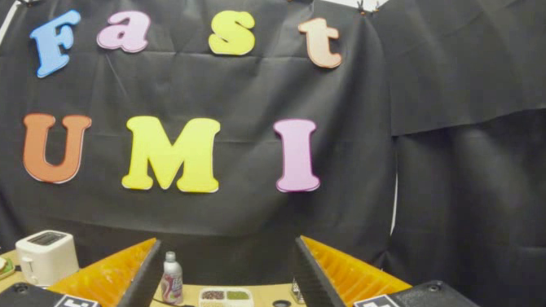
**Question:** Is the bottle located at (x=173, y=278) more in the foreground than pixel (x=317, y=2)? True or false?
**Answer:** true

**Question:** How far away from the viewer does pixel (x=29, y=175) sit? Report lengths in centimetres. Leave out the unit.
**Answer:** 71.1

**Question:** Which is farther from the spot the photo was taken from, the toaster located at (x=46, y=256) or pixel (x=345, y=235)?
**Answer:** pixel (x=345, y=235)

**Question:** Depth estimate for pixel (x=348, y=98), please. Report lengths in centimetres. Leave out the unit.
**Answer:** 105.4

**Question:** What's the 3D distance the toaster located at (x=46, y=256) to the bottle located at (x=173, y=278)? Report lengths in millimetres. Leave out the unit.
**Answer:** 376

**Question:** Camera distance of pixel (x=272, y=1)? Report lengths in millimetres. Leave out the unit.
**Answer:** 1091

